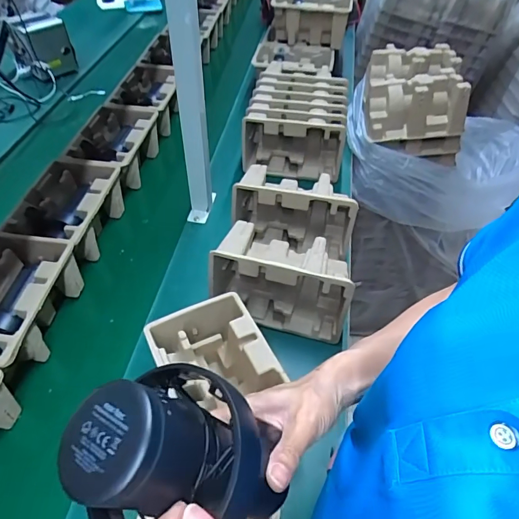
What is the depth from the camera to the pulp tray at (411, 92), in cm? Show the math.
Edge pixels: (364, 92), (469, 92)
Physical size across the view ≈ 26.1 cm
Apparent size = 469 - 364 = 105 px
Focal length ≈ 410 px
Depth = focal length · physical size / apparent size = 410 · 26.1 / 105 = 101.9 cm
